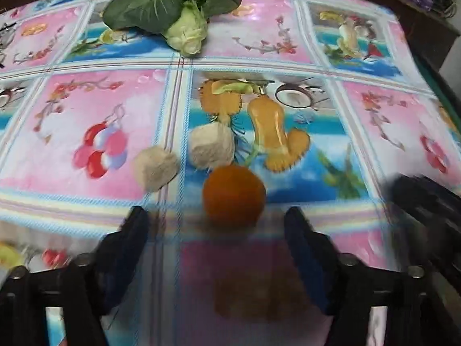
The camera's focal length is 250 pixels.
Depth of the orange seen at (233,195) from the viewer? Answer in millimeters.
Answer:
107 mm
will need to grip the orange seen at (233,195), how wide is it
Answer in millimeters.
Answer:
29 mm
